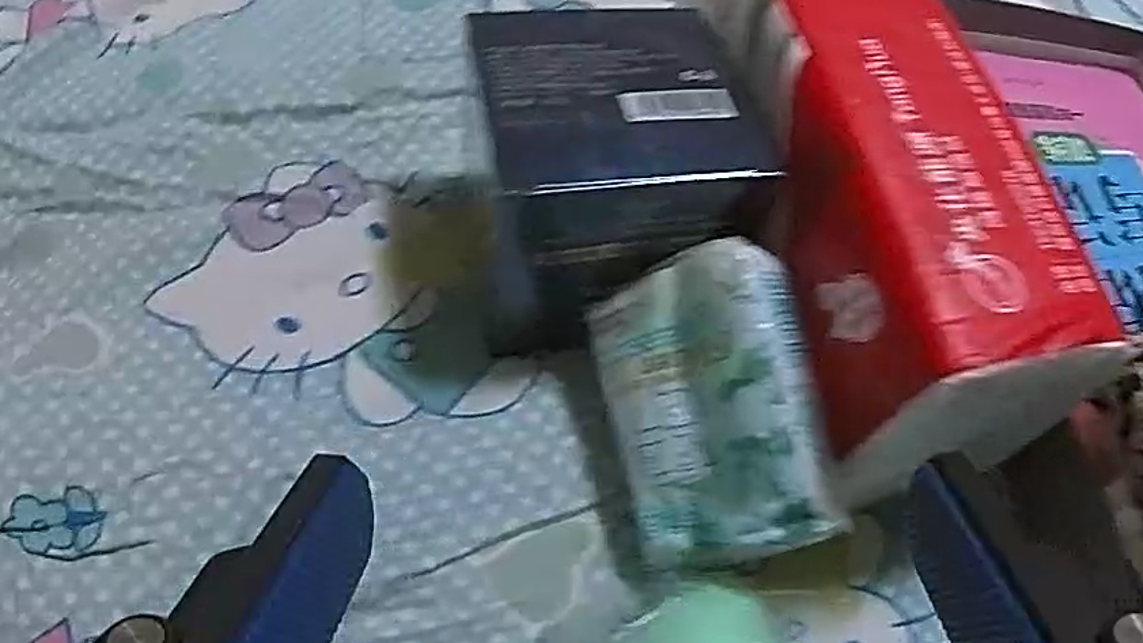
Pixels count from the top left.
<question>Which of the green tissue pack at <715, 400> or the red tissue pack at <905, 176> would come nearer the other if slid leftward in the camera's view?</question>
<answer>The red tissue pack</answer>
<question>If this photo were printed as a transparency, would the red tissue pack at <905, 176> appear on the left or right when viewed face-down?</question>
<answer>Left</answer>
